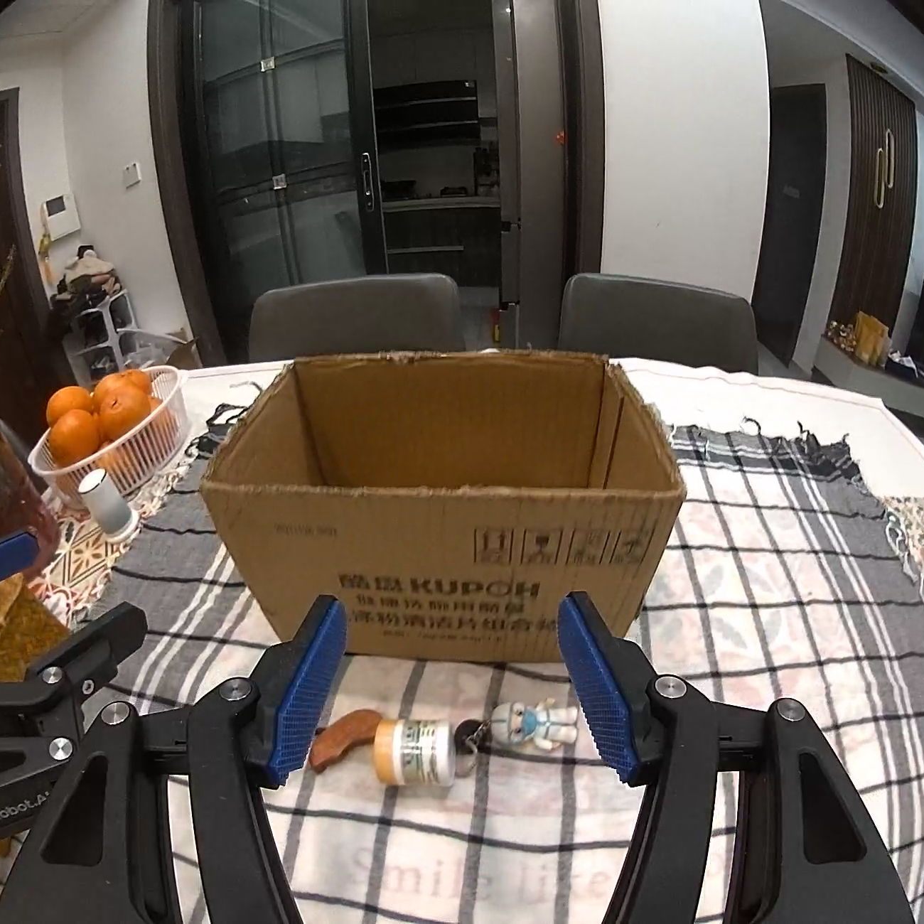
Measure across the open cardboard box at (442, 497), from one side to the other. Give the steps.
True size ≈ 20.4 cm
Edges: (442, 352), (444, 660)
Apparent size = √((444 - 442)² + (660 - 352)²) = 308 px
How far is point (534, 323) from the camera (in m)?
1.631
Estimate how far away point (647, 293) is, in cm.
62.2
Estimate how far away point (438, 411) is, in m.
0.316
